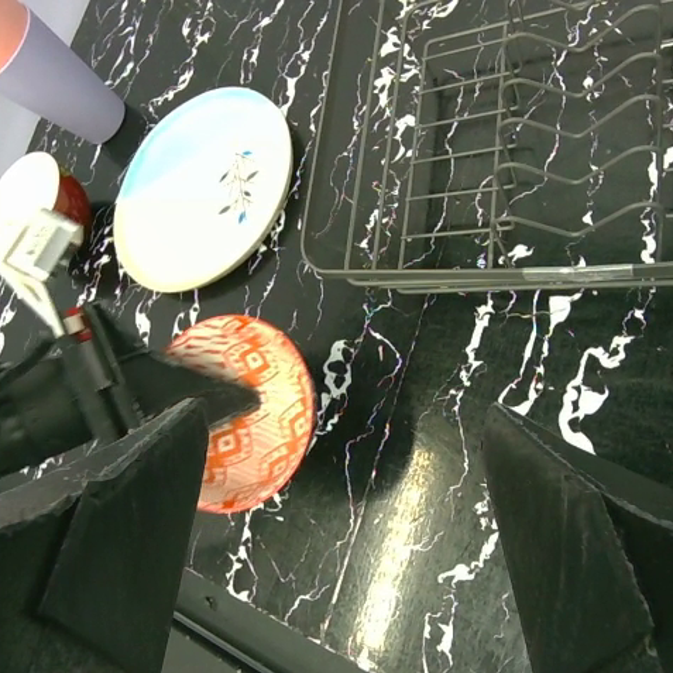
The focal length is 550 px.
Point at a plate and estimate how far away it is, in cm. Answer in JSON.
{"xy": [206, 182], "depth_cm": 51.9}
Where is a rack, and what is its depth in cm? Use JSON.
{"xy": [548, 137], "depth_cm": 38.4}
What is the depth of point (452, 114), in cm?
42.4
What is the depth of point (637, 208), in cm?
34.2
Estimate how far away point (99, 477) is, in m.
0.093
